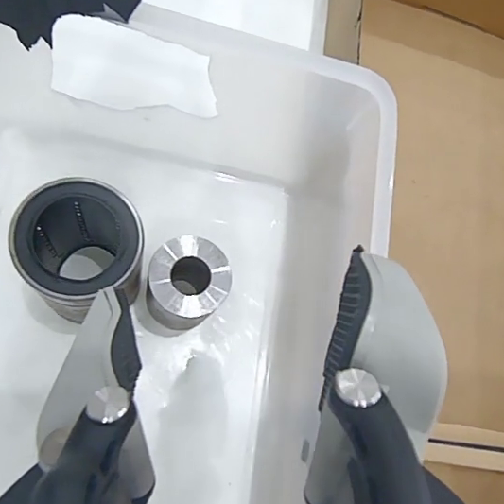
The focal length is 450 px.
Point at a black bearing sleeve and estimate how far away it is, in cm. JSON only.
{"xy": [75, 246], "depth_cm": 23.3}
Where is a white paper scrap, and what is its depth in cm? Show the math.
Position in the image: (133, 73)
Edge pixels: (52, 53), (211, 85)
Size in the image = √((211 − 52)² + (85 − 53)²) = 162 px
Real size ≈ 7.2 cm
Depth = focal length × real size ÷ size in the image = 450 × 7.2 ÷ 162 = 20.0 cm
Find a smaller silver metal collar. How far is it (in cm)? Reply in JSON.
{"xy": [188, 282], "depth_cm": 22.5}
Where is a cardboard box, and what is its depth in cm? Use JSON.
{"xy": [479, 207], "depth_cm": 31.6}
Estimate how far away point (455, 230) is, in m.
0.307
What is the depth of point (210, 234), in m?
0.268
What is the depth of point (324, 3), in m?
0.326
